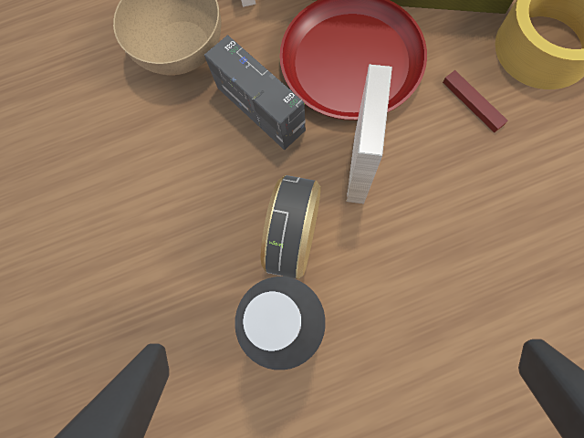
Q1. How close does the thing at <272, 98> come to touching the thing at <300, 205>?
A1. 46mm.

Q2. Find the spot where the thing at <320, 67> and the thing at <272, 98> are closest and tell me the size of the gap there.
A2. 14mm.

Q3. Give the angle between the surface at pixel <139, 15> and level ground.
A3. 63 deg.

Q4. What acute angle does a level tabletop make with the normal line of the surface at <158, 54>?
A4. 88 deg.

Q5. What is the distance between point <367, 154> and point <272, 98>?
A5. 124mm.

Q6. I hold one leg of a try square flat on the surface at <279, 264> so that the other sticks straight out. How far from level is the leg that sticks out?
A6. 30 deg.

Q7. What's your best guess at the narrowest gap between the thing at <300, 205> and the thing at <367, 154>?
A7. 25mm.

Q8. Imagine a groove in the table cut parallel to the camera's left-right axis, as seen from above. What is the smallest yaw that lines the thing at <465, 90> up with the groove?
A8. 52 deg.

